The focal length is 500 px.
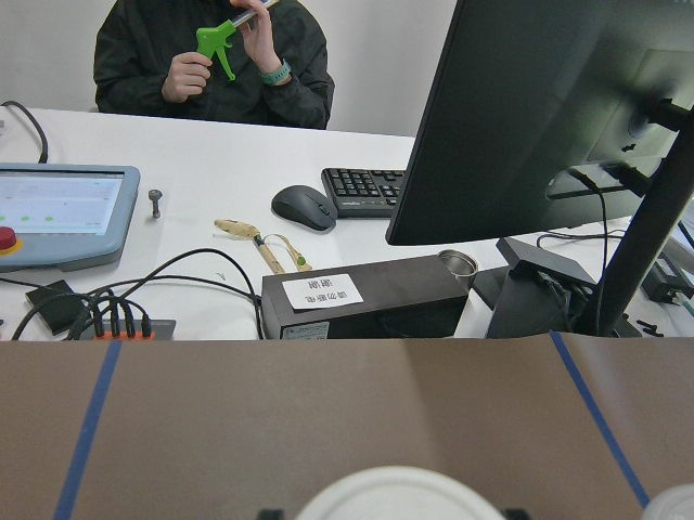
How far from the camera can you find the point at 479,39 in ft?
1.285

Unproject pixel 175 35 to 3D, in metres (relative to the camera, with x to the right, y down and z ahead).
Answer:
(-0.394, -0.508, 1.139)

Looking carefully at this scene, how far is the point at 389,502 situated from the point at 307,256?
19.69 inches

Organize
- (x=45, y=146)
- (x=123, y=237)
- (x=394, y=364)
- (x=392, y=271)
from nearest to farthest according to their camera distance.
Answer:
(x=394, y=364) → (x=392, y=271) → (x=123, y=237) → (x=45, y=146)

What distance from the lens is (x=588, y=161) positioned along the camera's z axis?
21.26 inches

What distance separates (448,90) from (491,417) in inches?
10.67

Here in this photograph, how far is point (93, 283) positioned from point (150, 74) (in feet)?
2.428

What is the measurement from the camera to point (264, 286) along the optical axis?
55.1cm

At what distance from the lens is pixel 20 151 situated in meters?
0.822

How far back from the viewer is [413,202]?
488 mm

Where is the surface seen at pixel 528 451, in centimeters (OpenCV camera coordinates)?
(13.9, 14.9, 38.7)

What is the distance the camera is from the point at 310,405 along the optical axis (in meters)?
0.392

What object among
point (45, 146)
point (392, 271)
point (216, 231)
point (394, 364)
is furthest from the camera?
point (45, 146)

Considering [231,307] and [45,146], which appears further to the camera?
[45,146]

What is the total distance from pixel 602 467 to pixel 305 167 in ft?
2.240

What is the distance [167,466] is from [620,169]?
55.1cm

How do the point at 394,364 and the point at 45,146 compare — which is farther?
the point at 45,146

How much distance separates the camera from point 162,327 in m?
0.539

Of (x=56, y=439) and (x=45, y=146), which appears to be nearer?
(x=56, y=439)

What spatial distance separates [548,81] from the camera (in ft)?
1.456

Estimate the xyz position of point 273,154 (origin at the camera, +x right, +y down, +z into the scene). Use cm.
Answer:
(-13.9, -19.5, 93.9)

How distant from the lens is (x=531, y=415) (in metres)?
0.415

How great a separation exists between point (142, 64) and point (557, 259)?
1.004 metres
